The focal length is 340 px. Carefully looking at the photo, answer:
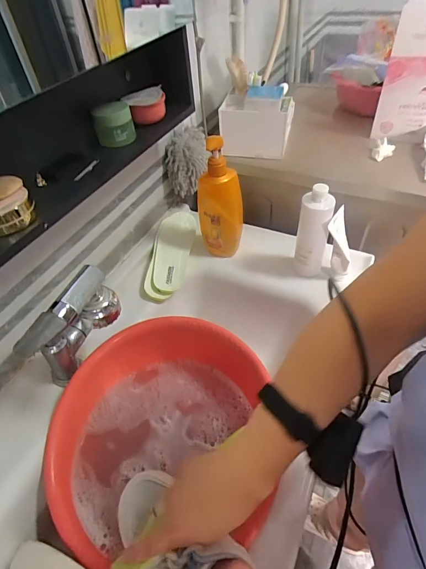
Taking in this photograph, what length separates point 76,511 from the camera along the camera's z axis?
0.499m

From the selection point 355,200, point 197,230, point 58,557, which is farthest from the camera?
point 197,230

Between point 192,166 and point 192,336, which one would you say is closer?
point 192,336

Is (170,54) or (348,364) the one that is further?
(170,54)

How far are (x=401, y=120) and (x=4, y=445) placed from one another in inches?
41.18

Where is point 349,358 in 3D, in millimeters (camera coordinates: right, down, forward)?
(126, 68, 312)

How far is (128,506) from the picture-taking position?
0.450 metres

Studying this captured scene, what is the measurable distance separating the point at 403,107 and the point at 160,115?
0.574 metres

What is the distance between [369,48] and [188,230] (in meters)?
0.741

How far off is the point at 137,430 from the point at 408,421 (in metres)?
0.428

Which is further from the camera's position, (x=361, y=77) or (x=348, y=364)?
(x=361, y=77)

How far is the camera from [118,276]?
74.5 centimetres

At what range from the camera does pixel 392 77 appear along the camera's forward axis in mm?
743

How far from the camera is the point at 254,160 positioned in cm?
82.6

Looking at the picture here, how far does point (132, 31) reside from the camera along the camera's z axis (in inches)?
36.06

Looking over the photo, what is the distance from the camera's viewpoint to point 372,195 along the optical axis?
0.734 m

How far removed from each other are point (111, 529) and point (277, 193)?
2.457 feet

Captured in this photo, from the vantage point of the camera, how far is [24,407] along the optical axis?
57.3cm

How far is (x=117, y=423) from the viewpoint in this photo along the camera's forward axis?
1.921 ft

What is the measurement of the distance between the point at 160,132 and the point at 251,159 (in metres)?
0.287

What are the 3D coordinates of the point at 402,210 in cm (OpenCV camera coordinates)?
(40.9, -16.0, 73.0)

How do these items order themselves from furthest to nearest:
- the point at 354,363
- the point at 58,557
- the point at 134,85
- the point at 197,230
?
the point at 197,230 → the point at 134,85 → the point at 58,557 → the point at 354,363

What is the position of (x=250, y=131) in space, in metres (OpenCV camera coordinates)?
(0.085, -0.349, 0.773)
